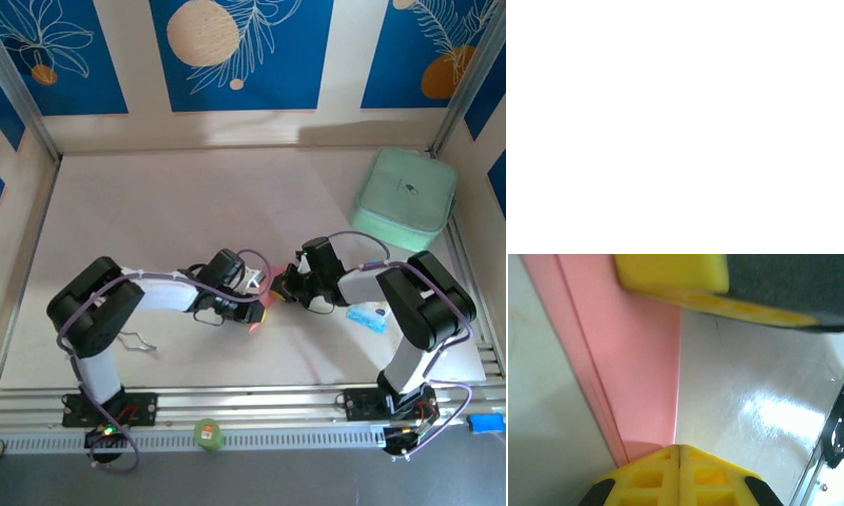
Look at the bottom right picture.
Prompt: Lateral offset direction of the paper at (629, 359) relative to the TCP: left or right? Reply in plain English.
Response: To center on the paper at (629, 359), the arm must translate left.

Prompt: wrist cam says up or down from the gripper's centerline for the paper at (629, 359)? Reply in plain English.
Response: Going by the hand-eye camera, the hand must shift toward the paper at (629, 359) up.

